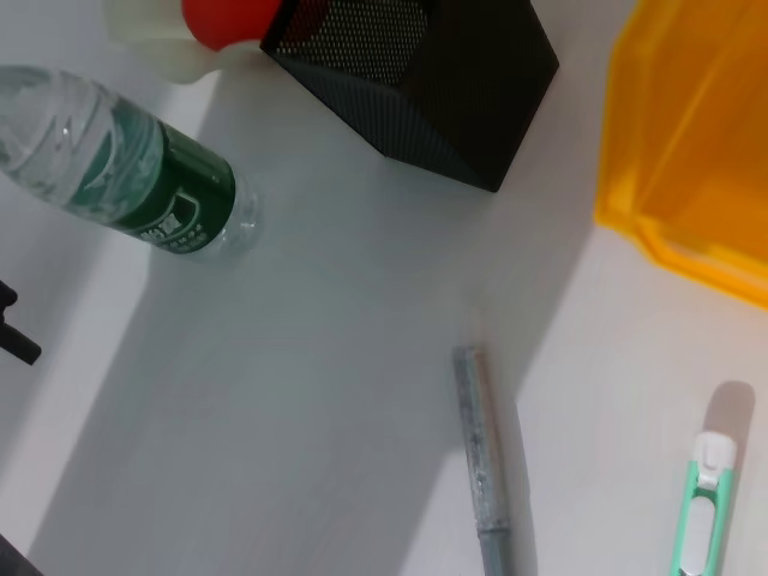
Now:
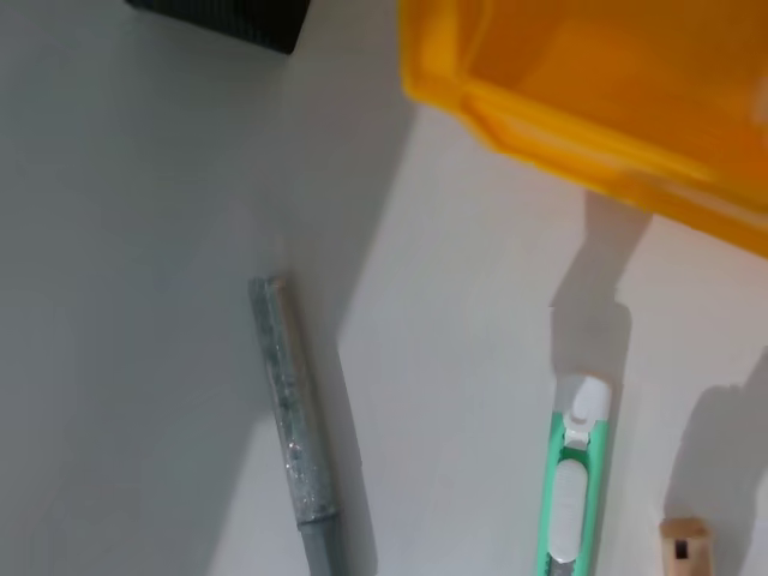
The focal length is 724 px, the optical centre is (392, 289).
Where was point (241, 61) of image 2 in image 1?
[459, 194]
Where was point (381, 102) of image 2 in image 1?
[561, 227]
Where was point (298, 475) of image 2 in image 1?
[481, 494]
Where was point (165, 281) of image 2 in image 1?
[387, 345]
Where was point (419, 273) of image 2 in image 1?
[584, 351]
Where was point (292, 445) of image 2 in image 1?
[478, 471]
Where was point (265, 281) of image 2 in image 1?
[467, 348]
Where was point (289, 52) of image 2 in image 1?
[495, 191]
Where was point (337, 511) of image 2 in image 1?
[509, 527]
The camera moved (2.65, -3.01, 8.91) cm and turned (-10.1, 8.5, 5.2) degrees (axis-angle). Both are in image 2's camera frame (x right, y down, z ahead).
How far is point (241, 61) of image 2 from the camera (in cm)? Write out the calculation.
Match in image 1: (459, 194)
Lens distortion: small
With the camera's turn undone = (459, 194) rotated by (10.1, -8.5, -5.2) degrees = (337, 59)
Disparity in x = 337 - 241 = 96 px
Pixels from centre = 337 - 392 = -55 px
Depth = (focal length * move right - pixels from centre * move ahead) / disparity = (724 * 2.65 - (-55) * 8.91) / 96 = (1918.6 - (-490.05)) / 96 = 2408.65 / 96 = 25.1 cm
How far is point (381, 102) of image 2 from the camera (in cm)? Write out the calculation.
Match in image 1: (561, 227)
Lens distortion: small
With the camera's turn undone = (561, 227) rotated by (10.1, -8.5, -5.2) degrees = (442, 87)
Disparity in x = 442 - 381 = 61 px
Pixels from centre = 442 - 392 = 50 px
Depth = (focal length * move right - pixels from centre * move ahead) / disparity = (724 * 2.65 - 50 * 8.91) / 61 = (1918.6 - 445.5) / 61 = 1473.1 / 61 = 24.1 cm
